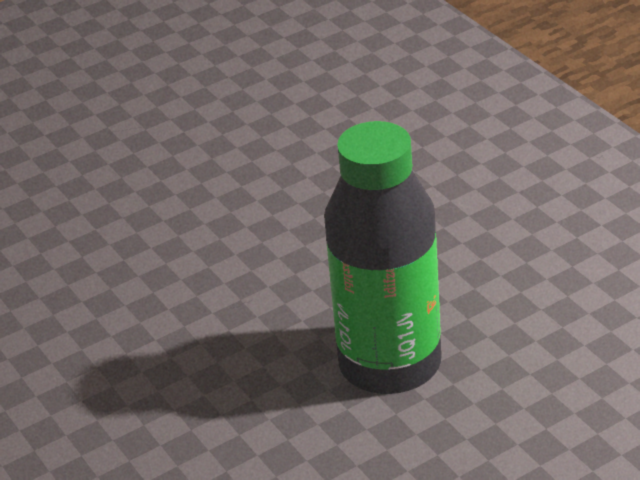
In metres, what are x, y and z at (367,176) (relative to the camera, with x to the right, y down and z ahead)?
(0.019, -0.026, 0.692)

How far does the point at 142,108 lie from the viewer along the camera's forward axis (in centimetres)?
94.7

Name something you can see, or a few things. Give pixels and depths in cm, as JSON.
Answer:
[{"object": "bottle", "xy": [383, 263], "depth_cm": 71.0}]

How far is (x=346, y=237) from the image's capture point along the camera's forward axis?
708 millimetres

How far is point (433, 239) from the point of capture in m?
0.722

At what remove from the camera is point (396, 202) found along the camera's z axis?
70.1cm

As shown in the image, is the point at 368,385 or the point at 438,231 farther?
the point at 438,231

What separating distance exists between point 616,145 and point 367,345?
21.8 cm

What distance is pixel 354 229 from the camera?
705 millimetres

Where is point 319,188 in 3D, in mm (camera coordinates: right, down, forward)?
(0, -26, 877)

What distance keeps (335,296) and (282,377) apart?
54 mm

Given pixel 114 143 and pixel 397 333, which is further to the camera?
pixel 114 143

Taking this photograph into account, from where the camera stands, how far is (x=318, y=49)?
0.979m

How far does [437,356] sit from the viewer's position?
2.498 ft

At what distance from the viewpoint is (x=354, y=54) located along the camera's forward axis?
3.190 feet

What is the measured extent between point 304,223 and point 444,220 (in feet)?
0.229

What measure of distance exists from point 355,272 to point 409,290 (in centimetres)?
2.5

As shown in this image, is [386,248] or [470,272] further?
[470,272]
